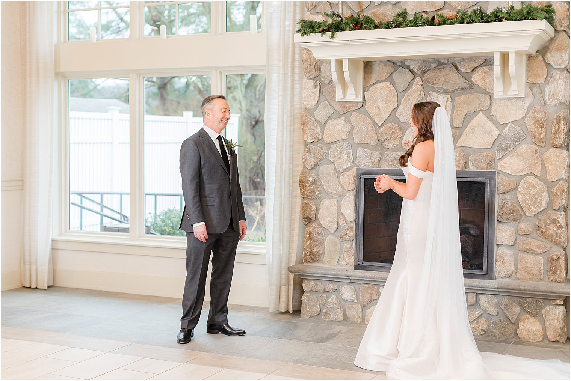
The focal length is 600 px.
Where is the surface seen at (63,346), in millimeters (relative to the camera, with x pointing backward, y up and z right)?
(-3812, -988, -1405)

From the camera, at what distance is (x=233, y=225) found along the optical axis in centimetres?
410

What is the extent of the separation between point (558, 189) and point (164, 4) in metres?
3.52

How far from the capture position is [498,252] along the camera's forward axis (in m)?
4.04

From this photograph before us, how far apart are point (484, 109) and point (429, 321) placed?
156cm

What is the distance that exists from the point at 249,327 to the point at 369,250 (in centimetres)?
102

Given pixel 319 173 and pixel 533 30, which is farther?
pixel 319 173

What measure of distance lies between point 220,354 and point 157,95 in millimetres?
2608

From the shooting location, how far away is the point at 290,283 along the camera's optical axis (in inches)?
183

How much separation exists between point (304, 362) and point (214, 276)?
0.98m

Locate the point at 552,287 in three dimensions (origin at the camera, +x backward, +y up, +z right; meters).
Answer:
(-3.81, -0.61, 1.69)

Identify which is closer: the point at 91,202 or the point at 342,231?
the point at 342,231

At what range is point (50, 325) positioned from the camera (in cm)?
433

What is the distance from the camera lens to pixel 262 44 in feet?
15.9

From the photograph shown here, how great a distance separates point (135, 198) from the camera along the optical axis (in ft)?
17.8

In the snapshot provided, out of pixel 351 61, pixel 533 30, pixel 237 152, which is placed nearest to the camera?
pixel 533 30

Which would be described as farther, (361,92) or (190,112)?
(190,112)

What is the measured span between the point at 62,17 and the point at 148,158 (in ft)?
5.22

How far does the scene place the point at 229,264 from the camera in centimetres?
416

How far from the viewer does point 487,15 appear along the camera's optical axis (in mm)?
3666

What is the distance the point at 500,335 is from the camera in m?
3.98

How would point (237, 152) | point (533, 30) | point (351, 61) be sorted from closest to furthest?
point (533, 30) → point (351, 61) → point (237, 152)

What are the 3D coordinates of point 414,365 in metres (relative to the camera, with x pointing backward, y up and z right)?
(-3.20, -0.93, 0.69)
